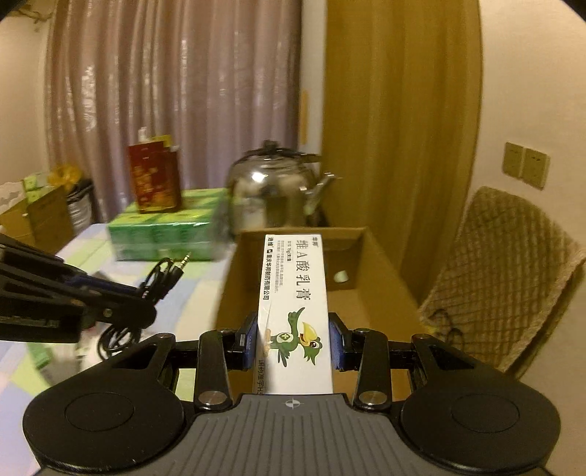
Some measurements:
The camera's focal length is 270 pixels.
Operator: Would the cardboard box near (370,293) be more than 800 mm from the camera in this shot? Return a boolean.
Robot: False
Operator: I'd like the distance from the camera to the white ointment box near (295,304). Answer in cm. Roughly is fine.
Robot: 14
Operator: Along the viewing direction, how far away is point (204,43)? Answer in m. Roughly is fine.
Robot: 1.16
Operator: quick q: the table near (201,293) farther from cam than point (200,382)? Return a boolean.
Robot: True
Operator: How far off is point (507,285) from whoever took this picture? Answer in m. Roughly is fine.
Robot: 0.51
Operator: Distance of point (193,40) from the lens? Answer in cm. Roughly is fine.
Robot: 113
